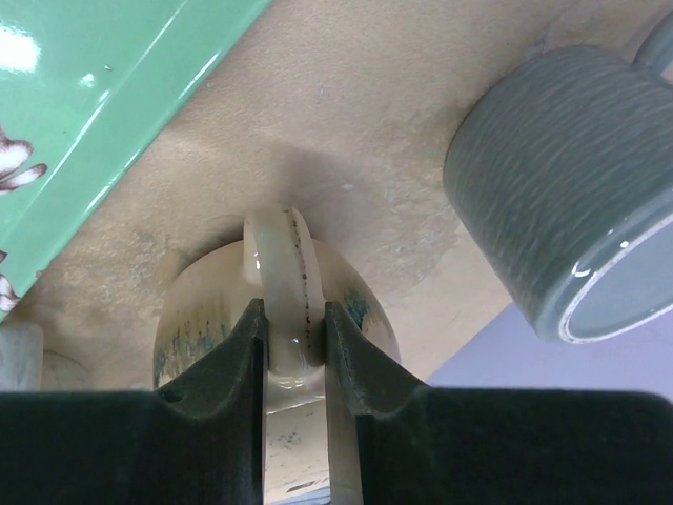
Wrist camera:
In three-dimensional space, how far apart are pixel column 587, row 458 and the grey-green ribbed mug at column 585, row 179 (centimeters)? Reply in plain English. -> Straight-line distance, pixel column 587, row 458 to the grey-green ribbed mug at column 585, row 179: 14 centimeters.
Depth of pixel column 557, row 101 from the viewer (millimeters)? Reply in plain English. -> The camera is separated from pixel column 557, row 101 by 172 millimeters.
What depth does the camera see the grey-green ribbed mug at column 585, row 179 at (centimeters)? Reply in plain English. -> The estimated depth of the grey-green ribbed mug at column 585, row 179 from the camera is 15 centimeters.
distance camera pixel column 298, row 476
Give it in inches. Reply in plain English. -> The z-distance from the camera to pixel column 298, row 476 is 6 inches.
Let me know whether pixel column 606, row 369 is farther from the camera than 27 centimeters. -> yes
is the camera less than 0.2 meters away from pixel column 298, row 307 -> yes
